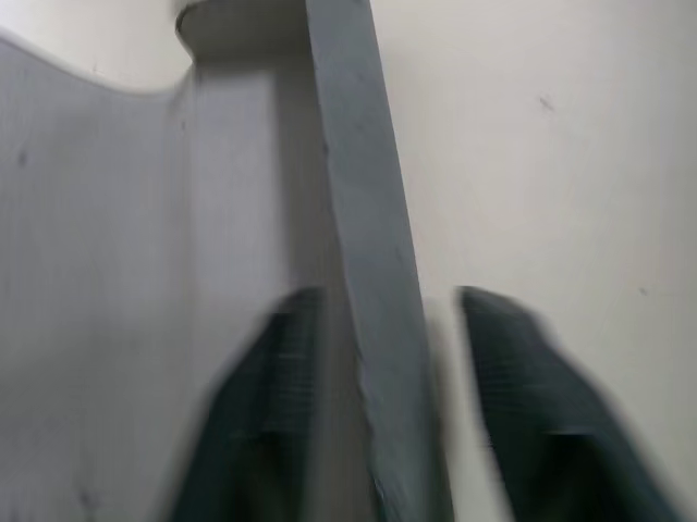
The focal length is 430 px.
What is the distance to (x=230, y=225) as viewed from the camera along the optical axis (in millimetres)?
124

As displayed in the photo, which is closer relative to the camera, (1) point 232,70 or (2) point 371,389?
(2) point 371,389

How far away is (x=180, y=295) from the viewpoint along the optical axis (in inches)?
4.90

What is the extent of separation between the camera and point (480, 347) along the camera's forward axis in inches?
3.27

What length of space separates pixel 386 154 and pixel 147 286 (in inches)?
3.14

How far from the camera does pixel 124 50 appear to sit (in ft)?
0.489

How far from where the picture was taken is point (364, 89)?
0.334 feet

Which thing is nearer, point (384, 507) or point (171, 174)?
point (384, 507)

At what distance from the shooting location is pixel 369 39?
0.104 m

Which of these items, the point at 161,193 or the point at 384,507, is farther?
the point at 161,193

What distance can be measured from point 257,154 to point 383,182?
5.1 centimetres

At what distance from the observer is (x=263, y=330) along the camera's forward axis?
81 mm

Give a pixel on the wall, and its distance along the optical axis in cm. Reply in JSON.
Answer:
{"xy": [364, 272], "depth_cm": 8.9}

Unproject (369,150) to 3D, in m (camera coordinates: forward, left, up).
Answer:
(0.098, -0.005, 0.026)

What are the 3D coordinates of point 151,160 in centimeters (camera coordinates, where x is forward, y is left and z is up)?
(13.9, 6.4, 3.3)

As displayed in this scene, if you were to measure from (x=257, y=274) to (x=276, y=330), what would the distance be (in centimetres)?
4.3

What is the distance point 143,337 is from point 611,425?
11.2 cm

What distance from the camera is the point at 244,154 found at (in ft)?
0.432
